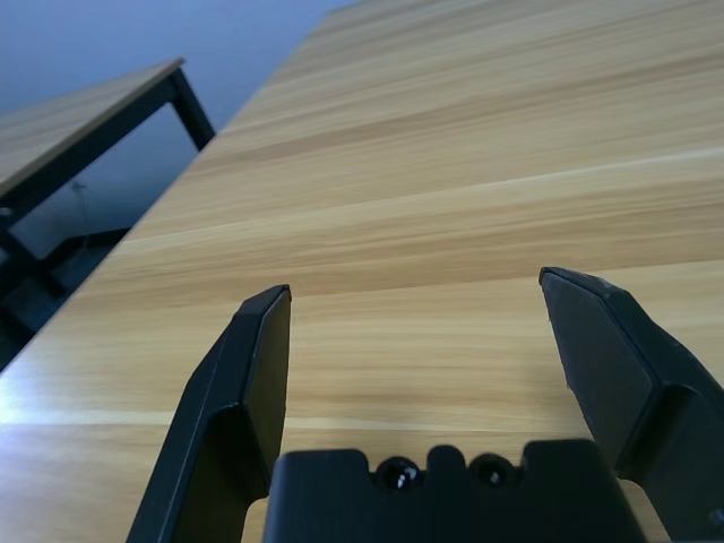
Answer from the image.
Operator: In this image, is the surface at (401,180) over 0.14 meters away from the camera? (yes/no)
Robot: yes
Operator: Is the surface at (700,229) more in the foreground than the surface at (112,216)? (yes/no)
Robot: yes
Operator: How far away does the surface at (625,195) sit from the point where this was shot?
Robot: 0.236 meters
Operator: distance the surface at (112,216) and the surface at (377,321)
Robot: 2.223 meters
Operator: If I'm looking through this camera, how far away is the surface at (57,437)?
Robot: 0.227 meters
Operator: Measure the surface at (401,180) to the surface at (57,437), straight line.
Robot: 0.252 meters
Operator: distance camera the surface at (377,321)
Robot: 0.218 meters
Operator: Could you estimate how far the surface at (258,454) is from the camera?
Robot: 0.084 meters
